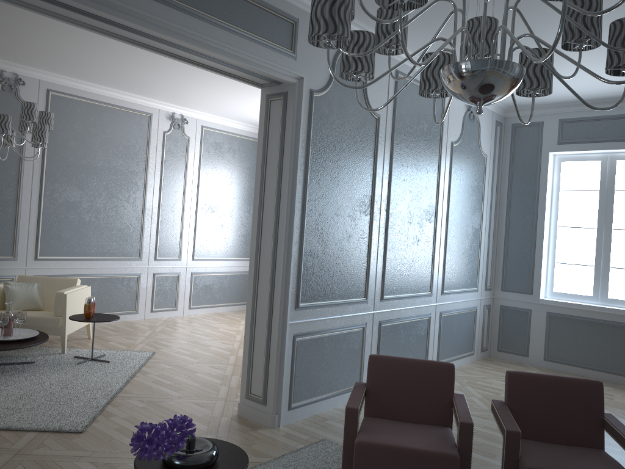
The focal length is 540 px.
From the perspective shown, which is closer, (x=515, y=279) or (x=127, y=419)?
(x=127, y=419)

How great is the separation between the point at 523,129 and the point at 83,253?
5108 millimetres

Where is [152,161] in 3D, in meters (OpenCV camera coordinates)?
(-2.01, -0.80, 6.80)

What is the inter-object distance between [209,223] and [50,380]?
372 centimetres

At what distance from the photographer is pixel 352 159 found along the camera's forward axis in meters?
3.91

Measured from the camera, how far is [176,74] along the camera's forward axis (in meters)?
5.50

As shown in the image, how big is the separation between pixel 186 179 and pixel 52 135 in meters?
1.79

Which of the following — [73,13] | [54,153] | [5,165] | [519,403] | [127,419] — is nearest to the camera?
[73,13]

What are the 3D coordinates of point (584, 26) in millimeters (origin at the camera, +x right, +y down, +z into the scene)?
(855, -624, 1702)

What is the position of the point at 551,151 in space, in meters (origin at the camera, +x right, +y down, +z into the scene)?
(2.51, -0.77, 5.69)

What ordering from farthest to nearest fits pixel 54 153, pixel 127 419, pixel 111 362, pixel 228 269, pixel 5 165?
pixel 228 269
pixel 54 153
pixel 5 165
pixel 111 362
pixel 127 419

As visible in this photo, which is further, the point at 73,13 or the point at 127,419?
the point at 127,419

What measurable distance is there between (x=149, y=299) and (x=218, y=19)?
15.4ft

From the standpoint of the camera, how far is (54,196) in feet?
19.4

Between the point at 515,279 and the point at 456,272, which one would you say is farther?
the point at 515,279

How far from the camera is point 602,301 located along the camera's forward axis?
5450mm

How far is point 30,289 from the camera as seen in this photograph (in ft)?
17.0

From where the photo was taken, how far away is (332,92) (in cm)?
370

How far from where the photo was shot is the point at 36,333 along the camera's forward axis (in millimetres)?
4451

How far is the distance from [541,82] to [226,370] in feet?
12.1

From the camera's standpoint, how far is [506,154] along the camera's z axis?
5.99m

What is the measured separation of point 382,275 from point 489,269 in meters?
2.12

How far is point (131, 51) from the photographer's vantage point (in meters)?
4.83
